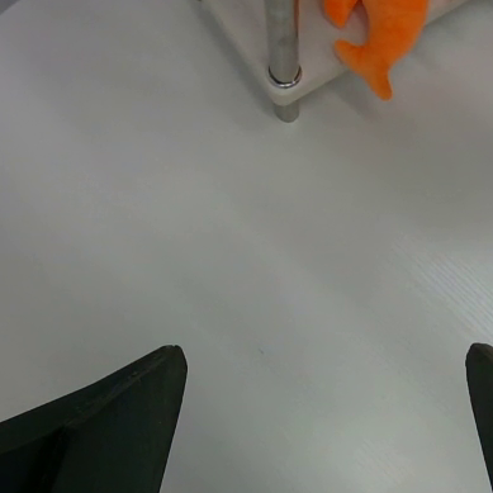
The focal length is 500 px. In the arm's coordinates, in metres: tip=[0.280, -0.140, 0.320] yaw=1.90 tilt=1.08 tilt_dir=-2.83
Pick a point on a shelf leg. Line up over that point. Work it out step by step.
Shelf leg: pixel (280, 47)
Going straight down, the gripper lands at: (318, 387)
Error right in the picture: about -0.030 m
Error up in the picture: about 0.251 m
Picture right, in the arm's axes = (cos(yaw), sin(yaw)) = (cos(1.90), sin(1.90)) = (-0.323, 0.946)
Picture up, in the arm's axes = (-sin(yaw), cos(yaw)) = (-0.946, -0.323)
Move = error right * picture right + error up * picture up = -0.030 * (-0.323, 0.946) + 0.251 * (-0.946, -0.323) = (-0.228, -0.109) m
Goal = tip + move = (0.280, -0.140) + (-0.228, -0.109) = (0.052, -0.249) m
Distance to move = sqrt((-0.228)^2 + (-0.109)^2) = 0.253 m
Lined up before the move (within 0.02 m)? 0.253 >= 0.02, so no
